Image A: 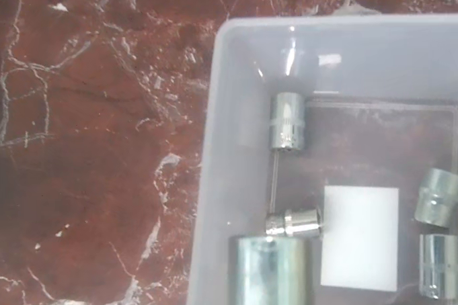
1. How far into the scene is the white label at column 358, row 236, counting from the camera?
0.220 meters
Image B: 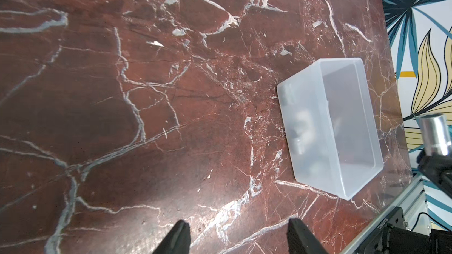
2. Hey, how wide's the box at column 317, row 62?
0.126 meters
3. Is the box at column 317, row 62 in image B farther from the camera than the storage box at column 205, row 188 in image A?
yes
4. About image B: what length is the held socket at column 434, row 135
0.034 meters
